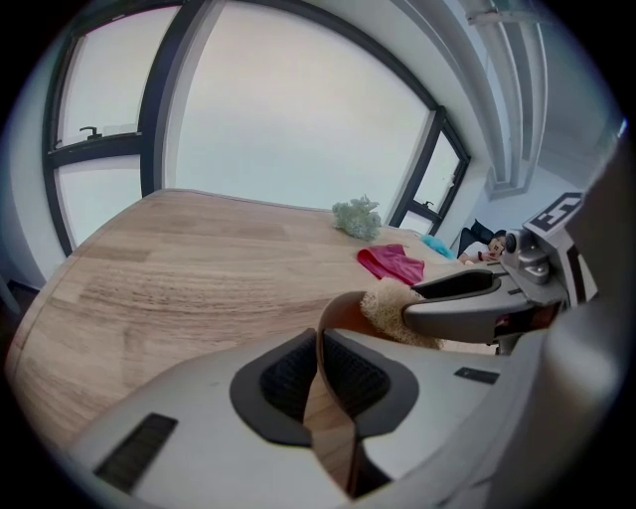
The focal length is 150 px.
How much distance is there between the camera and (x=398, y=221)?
1170 mm

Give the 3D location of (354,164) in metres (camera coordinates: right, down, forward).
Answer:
(0.239, -0.537, 0.845)

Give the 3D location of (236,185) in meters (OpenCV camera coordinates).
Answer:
(-0.405, -0.331, 0.673)

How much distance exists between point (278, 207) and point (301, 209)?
8.1 centimetres

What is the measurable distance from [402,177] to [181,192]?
1374 millimetres

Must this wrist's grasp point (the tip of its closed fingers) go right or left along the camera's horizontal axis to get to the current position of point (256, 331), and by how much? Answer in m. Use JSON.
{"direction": "left", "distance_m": 0.062}

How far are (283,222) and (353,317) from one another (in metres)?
0.28

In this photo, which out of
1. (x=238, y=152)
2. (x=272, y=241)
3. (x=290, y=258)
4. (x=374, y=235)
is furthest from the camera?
(x=238, y=152)

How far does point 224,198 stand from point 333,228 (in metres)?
0.32

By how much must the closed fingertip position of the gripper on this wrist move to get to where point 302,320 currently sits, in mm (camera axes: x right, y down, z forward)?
(-22, 20, 37)

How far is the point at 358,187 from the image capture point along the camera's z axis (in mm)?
951

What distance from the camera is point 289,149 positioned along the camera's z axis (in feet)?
2.20

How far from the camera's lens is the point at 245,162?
24.81 inches

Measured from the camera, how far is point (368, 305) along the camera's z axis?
132 millimetres

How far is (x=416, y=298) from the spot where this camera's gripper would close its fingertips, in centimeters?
8.7

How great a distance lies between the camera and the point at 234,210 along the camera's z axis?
32.5 centimetres

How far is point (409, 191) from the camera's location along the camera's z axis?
1045mm

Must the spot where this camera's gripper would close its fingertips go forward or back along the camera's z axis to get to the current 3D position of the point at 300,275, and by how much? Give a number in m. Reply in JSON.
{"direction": "forward", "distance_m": 0.096}

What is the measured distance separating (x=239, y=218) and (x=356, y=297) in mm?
283

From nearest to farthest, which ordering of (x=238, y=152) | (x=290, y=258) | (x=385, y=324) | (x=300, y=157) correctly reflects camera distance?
(x=385, y=324)
(x=290, y=258)
(x=238, y=152)
(x=300, y=157)

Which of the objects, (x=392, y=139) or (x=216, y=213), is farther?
(x=392, y=139)

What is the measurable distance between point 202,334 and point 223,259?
10.5cm

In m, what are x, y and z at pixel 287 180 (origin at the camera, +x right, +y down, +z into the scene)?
(-0.153, -0.380, 0.760)

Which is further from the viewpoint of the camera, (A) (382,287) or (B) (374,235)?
(B) (374,235)

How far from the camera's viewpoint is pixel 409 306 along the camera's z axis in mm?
109

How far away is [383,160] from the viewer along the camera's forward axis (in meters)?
0.90
